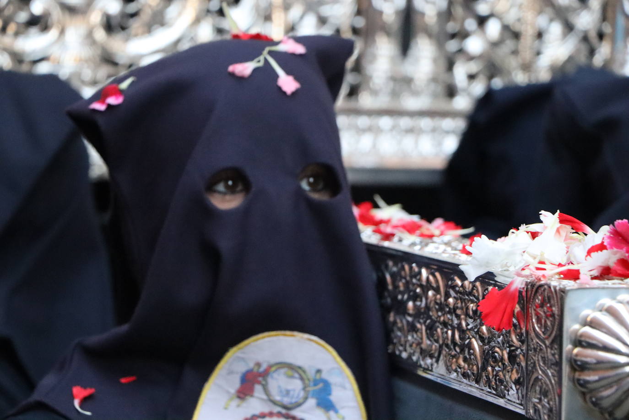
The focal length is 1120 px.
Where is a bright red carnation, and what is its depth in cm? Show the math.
Position in the image: (500, 306)
Edges: (489, 325), (516, 278)
Size in pixels = √((516 − 489)² + (325 − 278)²) = 54 px
Physical size ≈ 5.5 cm
Depth = focal length × physical size / size in pixels = 1120 × 5.5 / 54 = 114.1 cm
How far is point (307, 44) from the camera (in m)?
1.452
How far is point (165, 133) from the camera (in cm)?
136.4
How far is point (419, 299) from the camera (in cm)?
131.8
